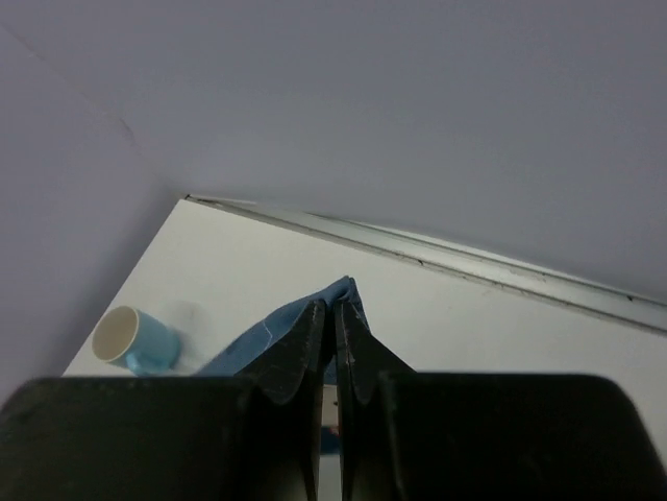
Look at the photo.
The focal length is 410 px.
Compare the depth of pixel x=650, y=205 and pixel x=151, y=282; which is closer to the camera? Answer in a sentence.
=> That would be pixel x=650, y=205.
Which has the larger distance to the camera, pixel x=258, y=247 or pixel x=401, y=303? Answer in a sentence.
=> My answer is pixel x=258, y=247.
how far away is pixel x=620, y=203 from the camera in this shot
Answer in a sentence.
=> It's about 331 millimeters away.
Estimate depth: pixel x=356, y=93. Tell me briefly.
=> 359 millimeters from the camera.
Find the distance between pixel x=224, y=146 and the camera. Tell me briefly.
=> About 583 millimeters from the camera.
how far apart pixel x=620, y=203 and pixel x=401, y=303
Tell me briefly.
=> Best guess: 277 millimeters.
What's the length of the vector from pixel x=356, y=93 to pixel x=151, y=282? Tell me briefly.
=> Just about 543 millimeters.
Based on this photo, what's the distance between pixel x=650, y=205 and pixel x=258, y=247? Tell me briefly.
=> Around 518 millimeters, point to point.
